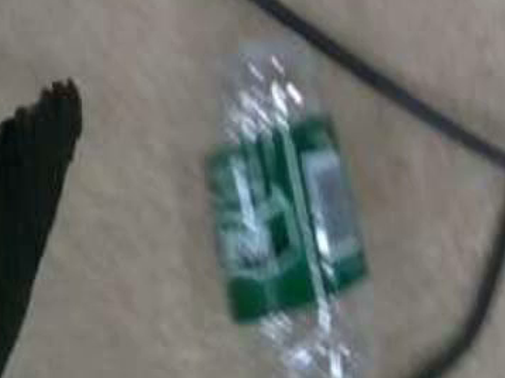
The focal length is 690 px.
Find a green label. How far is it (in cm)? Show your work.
Position in the image: (289, 246)
Endpoints: (217, 237), (352, 200)
Span in the image = sqrt((352 - 217)^2 + (237 - 200)^2) = 140 px
Real span: about 5.4 cm
Distance from the camera = focal length * real span / span in the image = 690 * 5.4 / 140 = 26.6 cm
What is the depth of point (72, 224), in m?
0.29
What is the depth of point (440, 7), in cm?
33.6
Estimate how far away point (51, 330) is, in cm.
28.6
